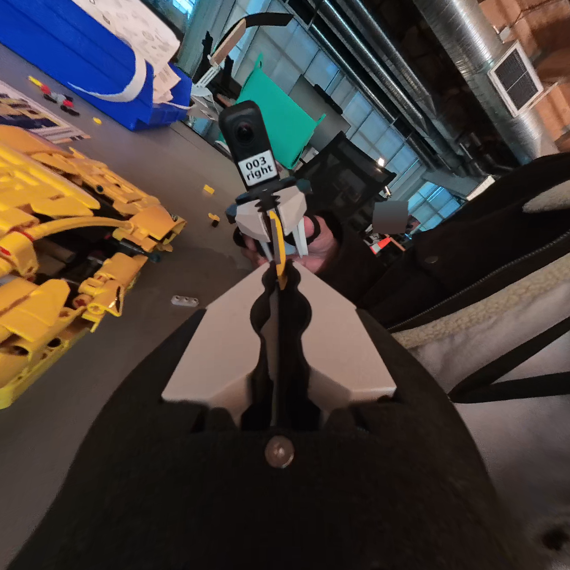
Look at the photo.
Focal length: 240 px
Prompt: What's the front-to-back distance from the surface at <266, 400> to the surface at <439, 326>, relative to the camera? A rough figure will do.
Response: Approximately 3 in.

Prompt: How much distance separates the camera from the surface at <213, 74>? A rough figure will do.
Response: Its depth is about 51 in.

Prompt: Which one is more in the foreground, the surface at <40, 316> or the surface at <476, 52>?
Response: That's the surface at <40, 316>.

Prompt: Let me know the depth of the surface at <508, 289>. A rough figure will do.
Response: The surface at <508, 289> sits about 9 in away.

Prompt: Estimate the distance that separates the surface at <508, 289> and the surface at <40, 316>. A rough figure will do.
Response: Approximately 14 in.

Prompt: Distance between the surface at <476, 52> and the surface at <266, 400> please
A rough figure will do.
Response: That's roughly 164 in.

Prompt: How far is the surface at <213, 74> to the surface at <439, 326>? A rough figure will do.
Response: I'd say 65 in.

